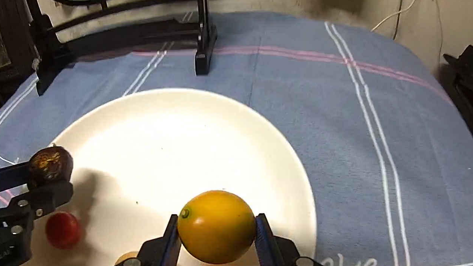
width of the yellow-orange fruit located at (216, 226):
37 millimeters.
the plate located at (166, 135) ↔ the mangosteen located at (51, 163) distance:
112 millimeters.
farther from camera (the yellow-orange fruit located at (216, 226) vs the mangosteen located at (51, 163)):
The mangosteen.
